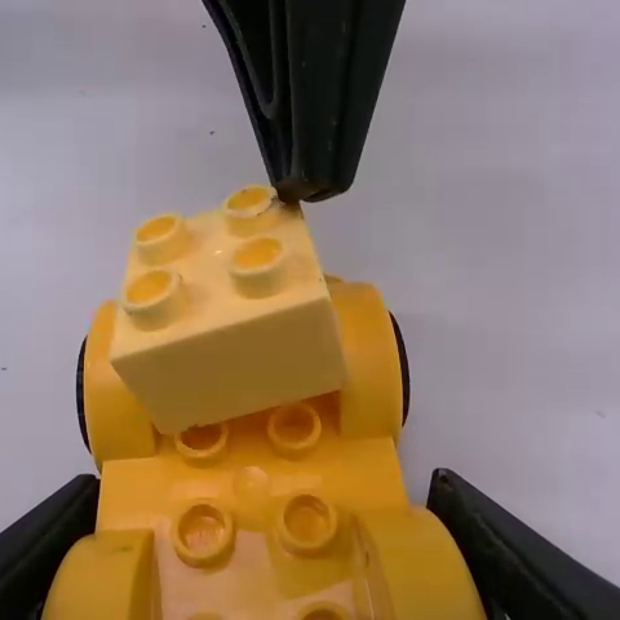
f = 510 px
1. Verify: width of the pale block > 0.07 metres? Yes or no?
no
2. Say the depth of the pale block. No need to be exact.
0.07 metres
